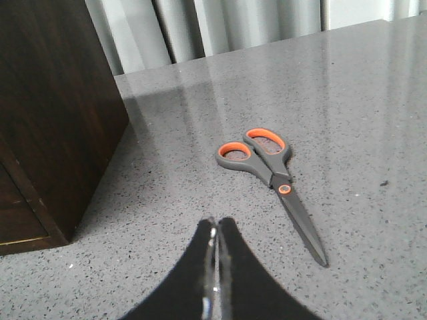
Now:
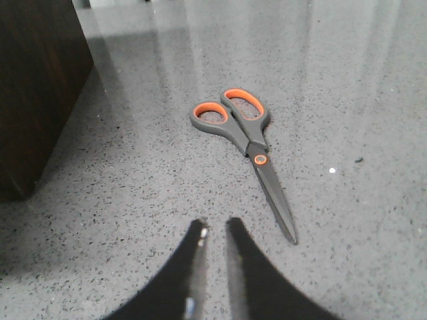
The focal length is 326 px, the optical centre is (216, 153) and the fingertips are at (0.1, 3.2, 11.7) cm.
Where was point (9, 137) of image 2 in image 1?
[54, 184]
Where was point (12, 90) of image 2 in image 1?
[57, 143]
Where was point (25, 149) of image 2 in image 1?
[67, 195]
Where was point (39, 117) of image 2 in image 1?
[80, 167]
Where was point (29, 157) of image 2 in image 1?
[71, 203]
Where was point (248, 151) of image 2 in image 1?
[271, 182]
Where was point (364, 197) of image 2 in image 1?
[393, 218]
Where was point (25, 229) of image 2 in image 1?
[67, 268]
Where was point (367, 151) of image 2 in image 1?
[392, 174]
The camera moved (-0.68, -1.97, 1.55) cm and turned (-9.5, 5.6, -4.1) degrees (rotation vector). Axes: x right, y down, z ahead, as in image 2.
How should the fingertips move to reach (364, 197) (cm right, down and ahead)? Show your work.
In image 1: (393, 218)
Lens distortion: small
Without the rotation = (393, 218) rotated by (9.5, -5.6, 4.1) degrees = (348, 172)
Parallax in y = 172 - 197 = -25 px
Pixels from centre = 172 - 153 = 19 px
Depth = (focal length * move down - pixels from centre * move ahead) / parallax = (326 * (-1.97) - 19 * 1.55) / (-25) = (-642.22 - 29.45) / (-25) = -671.67 / (-25) = 26.9 cm
Right of the camera = (x - centre x) * depth / focal length = (364 - 216) * 26.9 / 326 = 12.2 cm
Down from the camera = (y - centre y) * depth / focal length = (197 - 153) * 26.9 / 326 = 3.6 cm
From the fingertips = (right, down, depth) - fingertips = (12.2, 3.6, 26.9) - (0.1, 3.2, 11.7) = (12.1, 0.4, 15.2) cm
Would closing now pinch that exact spot? no
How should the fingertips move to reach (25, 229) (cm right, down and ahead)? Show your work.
In image 1: (67, 268)
Lens distortion: small
Without the rotation = (67, 268) rotated by (9.5, -5.6, 4.1) degrees = (28, 202)
Parallax in y = 202 - 229 = -27 px
Pixels from centre = 202 - 153 = 49 px
Depth = (focal length * move down - pixels from centre * move ahead) / parallax = (326 * (-1.97) - 49 * 1.55) / (-27) = (-642.22 - 75.95) / (-27) = -718.17 / (-27) = 26.6 cm
Right of the camera: about -15.4 cm
Down from the camera: about 6.2 cm
From the fingertips = (right, down, depth) - fingertips = (-15.4, 6.2, 26.6) - (0.1, 3.2, 11.7) = (-15.5, 3.0, 14.9) cm
Would closing now pinch that exact spot? no
